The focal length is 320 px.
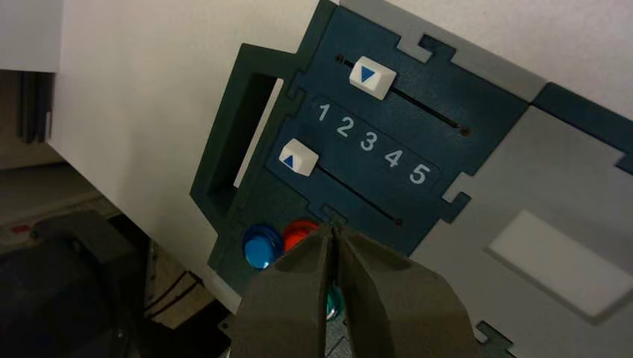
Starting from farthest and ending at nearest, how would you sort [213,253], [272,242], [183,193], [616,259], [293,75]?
[183,193]
[213,253]
[272,242]
[293,75]
[616,259]

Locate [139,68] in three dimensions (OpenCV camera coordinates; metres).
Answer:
(-0.199, -0.128, 0.360)

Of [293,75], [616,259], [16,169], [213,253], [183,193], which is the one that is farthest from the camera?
[16,169]

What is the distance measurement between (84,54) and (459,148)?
1.535ft

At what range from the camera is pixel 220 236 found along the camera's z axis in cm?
22.8

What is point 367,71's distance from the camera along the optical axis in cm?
14.2

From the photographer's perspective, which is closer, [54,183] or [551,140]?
[551,140]

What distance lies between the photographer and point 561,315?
0.460ft

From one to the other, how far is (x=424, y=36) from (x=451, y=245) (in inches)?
3.95

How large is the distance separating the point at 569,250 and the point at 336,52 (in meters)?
0.140

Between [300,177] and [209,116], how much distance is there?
182 millimetres

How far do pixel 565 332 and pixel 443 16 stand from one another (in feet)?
0.636

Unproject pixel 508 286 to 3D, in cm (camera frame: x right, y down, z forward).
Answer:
(9.1, 5.0, 14.8)

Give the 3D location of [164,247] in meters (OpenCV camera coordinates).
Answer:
(-0.191, 0.086, 0.404)

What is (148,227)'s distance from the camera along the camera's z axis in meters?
0.412

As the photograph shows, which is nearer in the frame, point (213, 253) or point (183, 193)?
point (213, 253)

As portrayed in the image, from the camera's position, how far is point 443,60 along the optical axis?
14.1cm

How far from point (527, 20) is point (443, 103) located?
10.5 centimetres

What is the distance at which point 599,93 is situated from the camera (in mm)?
183

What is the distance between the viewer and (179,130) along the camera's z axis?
0.350 metres

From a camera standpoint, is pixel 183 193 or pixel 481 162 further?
pixel 183 193

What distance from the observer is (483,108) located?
0.137 m

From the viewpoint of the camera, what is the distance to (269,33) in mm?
275
